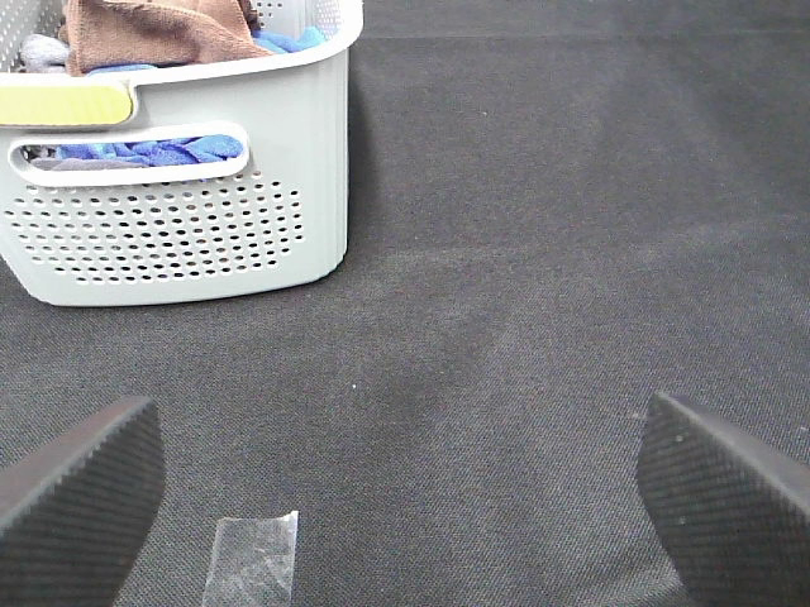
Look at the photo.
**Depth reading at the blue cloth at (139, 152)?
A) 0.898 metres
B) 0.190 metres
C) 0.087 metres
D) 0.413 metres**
D

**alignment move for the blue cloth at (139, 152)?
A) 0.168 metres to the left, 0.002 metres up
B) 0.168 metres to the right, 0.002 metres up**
A

